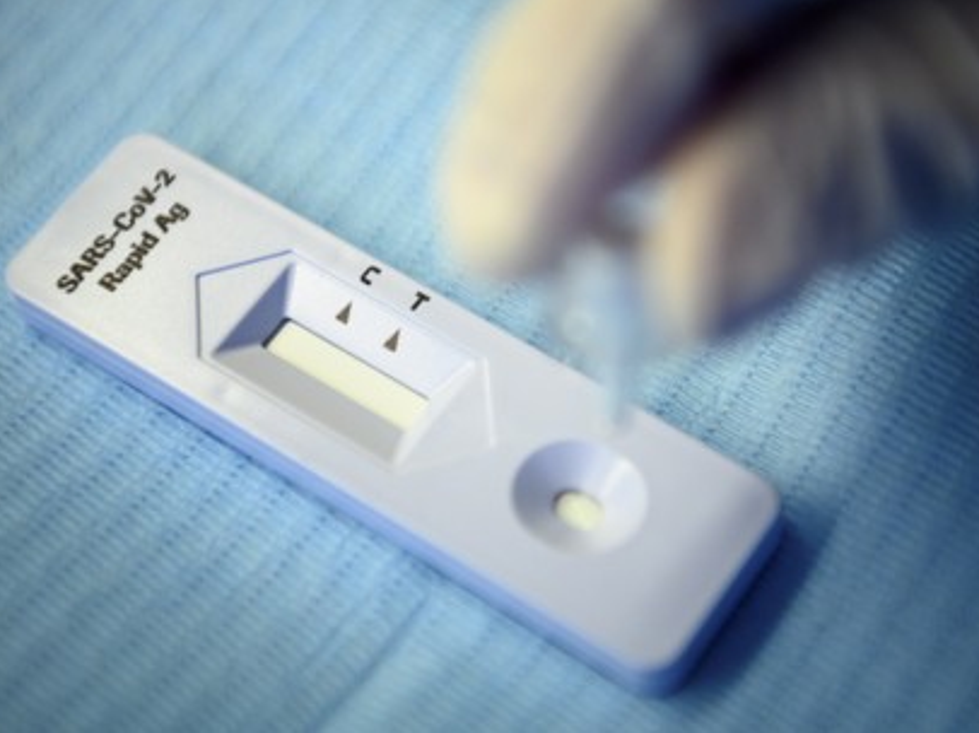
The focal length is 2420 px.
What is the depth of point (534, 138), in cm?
16.7
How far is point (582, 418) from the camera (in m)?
0.203
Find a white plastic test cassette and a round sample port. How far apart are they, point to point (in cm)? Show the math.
White plastic test cassette: pixel (399, 411), depth ≈ 20.5 cm
Round sample port: pixel (579, 495), depth ≈ 20.3 cm
Gap in the image plane ≈ 1.7 cm
Depth gap = 20.5 - 20.3 = 0.2 cm
Distance = √(gap in the image plane² + depth gap²) = √(1.7² + 0.2²) = 1.7 cm
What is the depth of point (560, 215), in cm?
16.8
